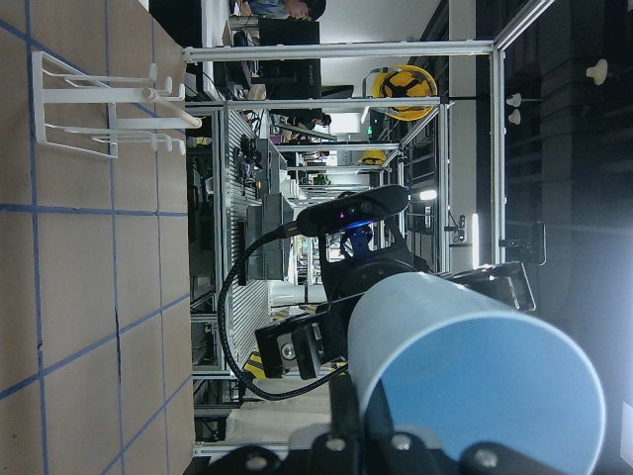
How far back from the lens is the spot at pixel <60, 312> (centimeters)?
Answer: 72.0
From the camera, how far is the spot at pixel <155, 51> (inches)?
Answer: 44.4
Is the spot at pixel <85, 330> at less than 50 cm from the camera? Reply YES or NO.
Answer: NO.
